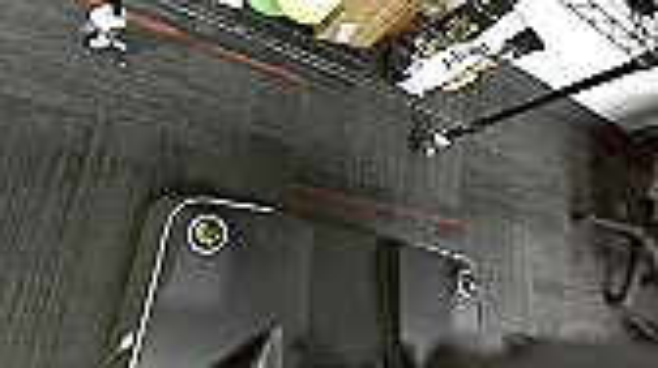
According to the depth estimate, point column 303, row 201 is 89.8 cm from the camera.
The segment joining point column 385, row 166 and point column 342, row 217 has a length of 22.3 cm.
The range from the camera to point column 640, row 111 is 151.7 cm.
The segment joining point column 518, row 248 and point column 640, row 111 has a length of 88.4 cm.
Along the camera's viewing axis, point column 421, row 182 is 111.5 cm out.
